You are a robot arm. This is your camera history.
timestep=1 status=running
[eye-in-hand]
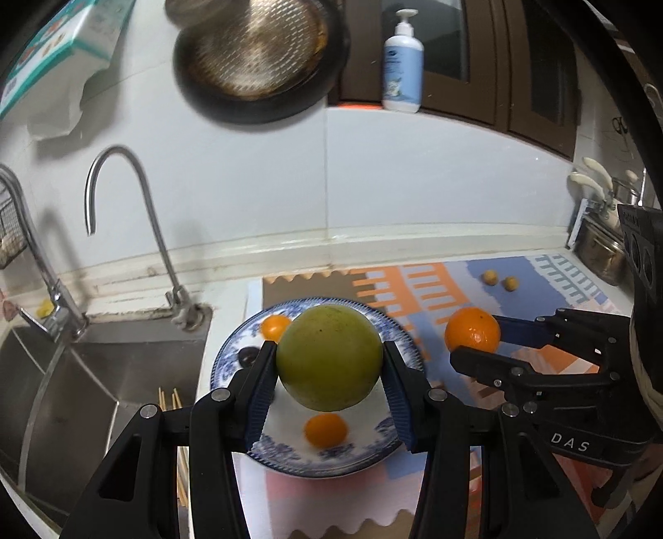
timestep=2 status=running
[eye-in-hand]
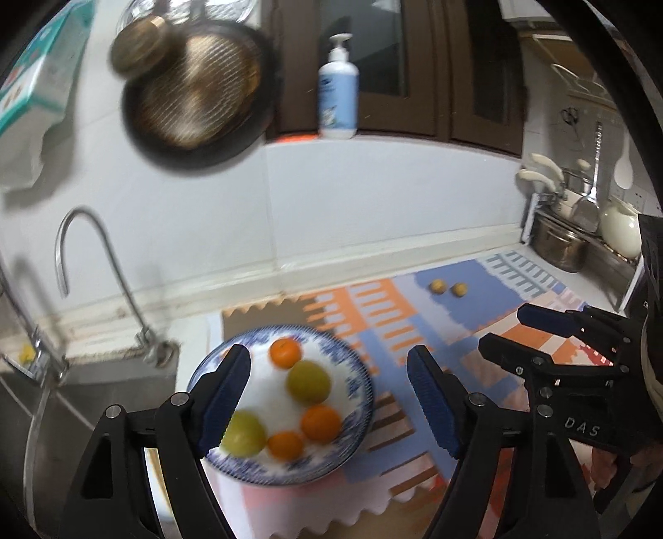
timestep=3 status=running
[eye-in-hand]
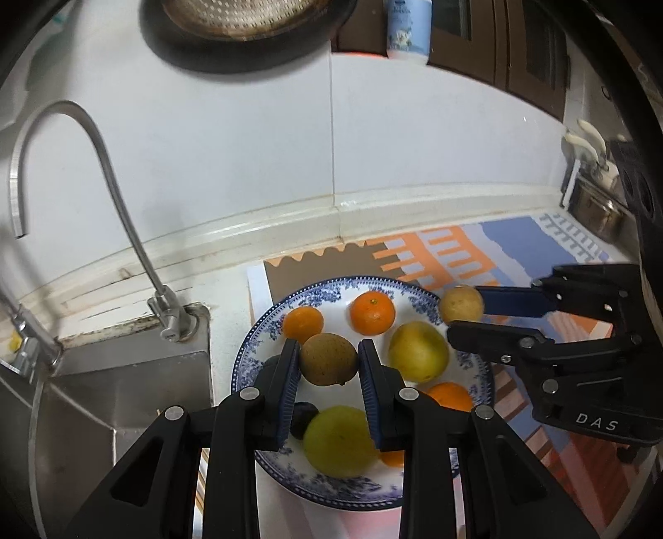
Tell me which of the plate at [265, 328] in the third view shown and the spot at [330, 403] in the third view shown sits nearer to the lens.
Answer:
The spot at [330, 403] in the third view shown.
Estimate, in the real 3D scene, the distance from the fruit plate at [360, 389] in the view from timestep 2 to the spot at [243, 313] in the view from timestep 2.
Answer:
0.219 m.
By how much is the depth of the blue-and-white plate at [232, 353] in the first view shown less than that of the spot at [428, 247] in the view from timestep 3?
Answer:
0.070 m.
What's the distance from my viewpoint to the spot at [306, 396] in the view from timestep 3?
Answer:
0.182 m.
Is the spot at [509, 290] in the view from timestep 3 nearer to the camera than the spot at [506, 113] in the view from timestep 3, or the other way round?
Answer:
The spot at [509, 290] in the view from timestep 3.
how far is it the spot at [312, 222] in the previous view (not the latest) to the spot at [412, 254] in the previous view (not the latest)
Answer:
0.215 m.
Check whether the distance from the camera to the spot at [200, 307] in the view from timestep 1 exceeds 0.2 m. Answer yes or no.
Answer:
Yes.
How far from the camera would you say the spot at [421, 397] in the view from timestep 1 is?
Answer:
0.075 m.
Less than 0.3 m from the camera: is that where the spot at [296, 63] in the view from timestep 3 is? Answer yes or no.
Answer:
Yes.
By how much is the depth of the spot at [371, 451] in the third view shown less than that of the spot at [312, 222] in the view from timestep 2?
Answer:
0.281 m.
